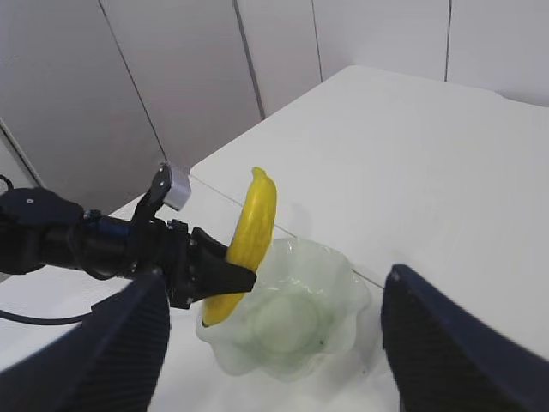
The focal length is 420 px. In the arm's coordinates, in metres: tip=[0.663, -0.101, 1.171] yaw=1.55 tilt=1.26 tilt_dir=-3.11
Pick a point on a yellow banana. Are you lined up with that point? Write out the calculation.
Yellow banana: at (246, 251)
Spot straight below the gripper: below the image
Gap right in the image ≈ -0.062 m
Gap up in the image ≈ 0.216 m
Image right, in the arm's axes = (cos(yaw), sin(yaw)) = (cos(1.55), sin(1.55)) = (0.021, 1.000)
Image up, in the arm's axes = (-sin(yaw), cos(yaw)) = (-1.000, 0.021)
Move = gap right × image right + gap up × image up = -0.062 × (0.021, 1.000) + 0.216 × (-1.000, 0.021) = (-0.217, -0.057) m
Goal = tip + move = (0.663, -0.101) + (-0.217, -0.057) = (0.446, -0.158) m
Length of the move = √((-0.217)² + (-0.057)²) = 0.224 m
Lined up (within 0.02 m)? 0.224 ≥ 0.02, so no
